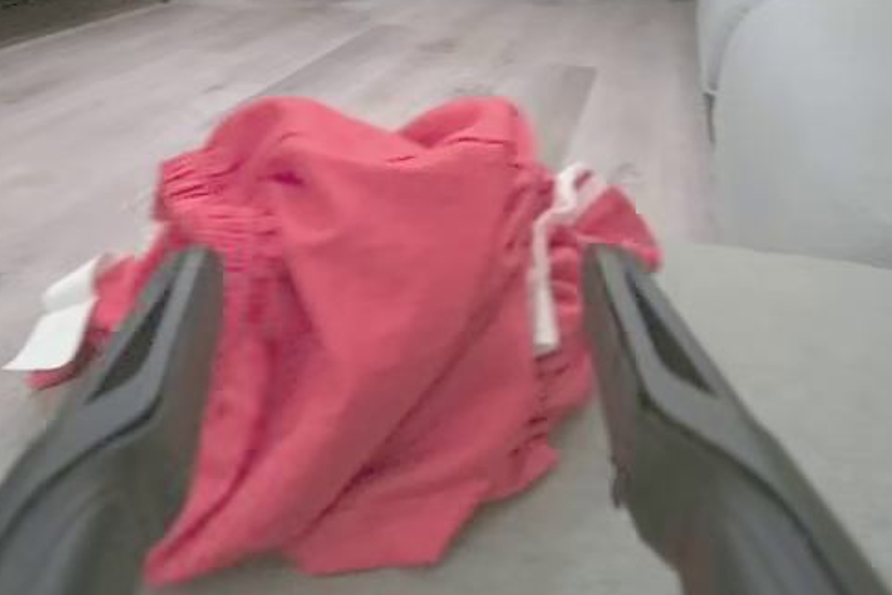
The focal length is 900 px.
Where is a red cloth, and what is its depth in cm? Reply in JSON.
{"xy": [387, 396], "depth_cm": 23.4}
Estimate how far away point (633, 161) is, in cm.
172.9
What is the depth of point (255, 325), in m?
0.247
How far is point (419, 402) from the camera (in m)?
0.261
